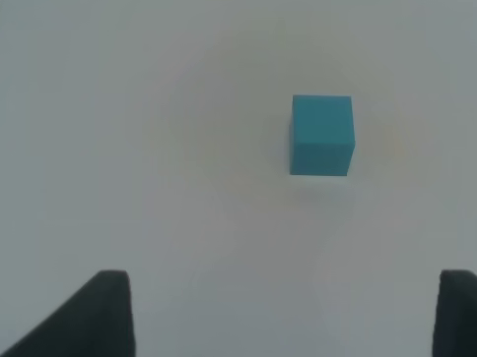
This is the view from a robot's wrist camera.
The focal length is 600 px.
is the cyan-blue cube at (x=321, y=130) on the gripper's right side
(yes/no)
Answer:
Yes
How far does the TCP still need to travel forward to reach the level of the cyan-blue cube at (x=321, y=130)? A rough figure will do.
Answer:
25 centimeters or so.
